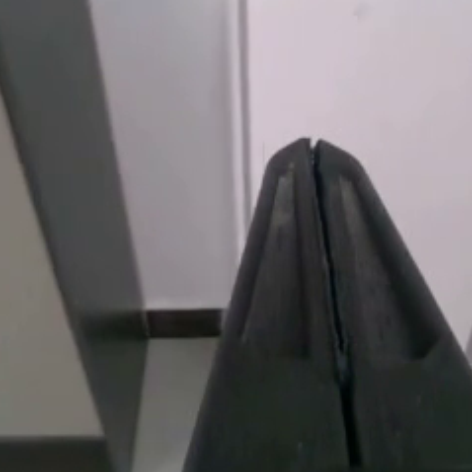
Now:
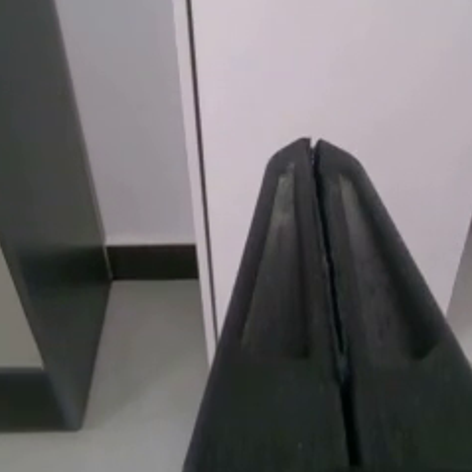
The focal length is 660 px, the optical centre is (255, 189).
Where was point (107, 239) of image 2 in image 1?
[146, 304]
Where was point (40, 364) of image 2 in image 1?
[99, 431]
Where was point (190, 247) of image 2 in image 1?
[221, 311]
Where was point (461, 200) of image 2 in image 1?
[467, 308]
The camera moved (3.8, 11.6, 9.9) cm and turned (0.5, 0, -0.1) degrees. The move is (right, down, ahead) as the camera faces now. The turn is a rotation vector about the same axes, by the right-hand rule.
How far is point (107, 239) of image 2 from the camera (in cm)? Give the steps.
Match in image 1: (146, 304)
Lens distortion: small
Corrected for the turn = (146, 304) rotated by (-0.5, 0, 0.1) degrees = (146, 310)
Parallax in y = 310 − 239 = 71 px
Pixels from centre = 310 − 189 = 121 px
Depth = (focal length × move down − pixels from centre × move ahead) / parallax = (660 × 11.6 − 121 × 9.9) / 71 = (7656 − 1197.9) / 71 = 6458.1 / 71 = 91.0 cm
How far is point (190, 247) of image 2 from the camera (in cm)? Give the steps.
Match in image 1: (221, 311)
Lens distortion: small
Corrected for the turn = (221, 311) rotated by (-0.5, 0, 0.1) degrees = (221, 317)
Parallax in y = 317 − 247 = 70 px
Pixels from centre = 317 − 189 = 128 px
Depth = (focal length × move down − pixels from centre × move ahead) / parallax = (660 × 11.6 − 128 × 9.9) / 70 = (7656 − 1267.2) / 70 = 6388.8 / 70 = 91.3 cm
